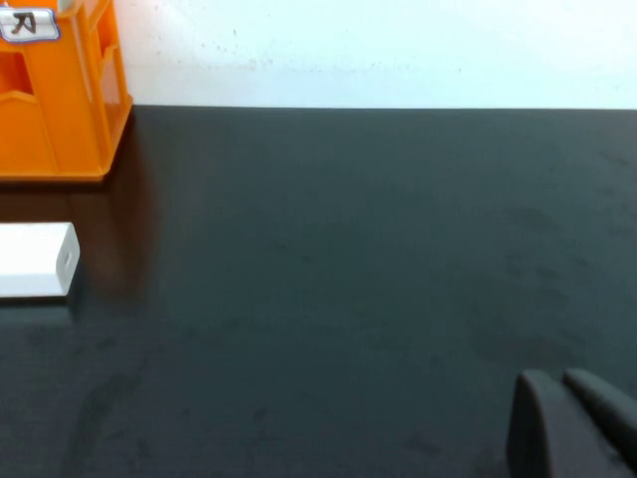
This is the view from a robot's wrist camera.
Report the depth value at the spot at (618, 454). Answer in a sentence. In this image, the depth of the spot at (618, 454) is roughly 9 centimetres.
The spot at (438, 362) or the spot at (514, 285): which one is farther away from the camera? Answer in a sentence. Of the pair the spot at (438, 362) and the spot at (514, 285), the one farther out is the spot at (514, 285).
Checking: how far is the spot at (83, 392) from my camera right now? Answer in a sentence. The spot at (83, 392) sits 34 centimetres from the camera.
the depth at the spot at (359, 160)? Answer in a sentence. The distance from the camera to the spot at (359, 160) comes out to 53 centimetres.
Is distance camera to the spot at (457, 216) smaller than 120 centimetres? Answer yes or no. yes
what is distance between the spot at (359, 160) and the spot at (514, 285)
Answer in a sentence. The distance from the spot at (359, 160) to the spot at (514, 285) is 18 centimetres.
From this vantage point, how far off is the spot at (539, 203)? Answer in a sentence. The distance between the lens and the spot at (539, 203) is 50 centimetres.
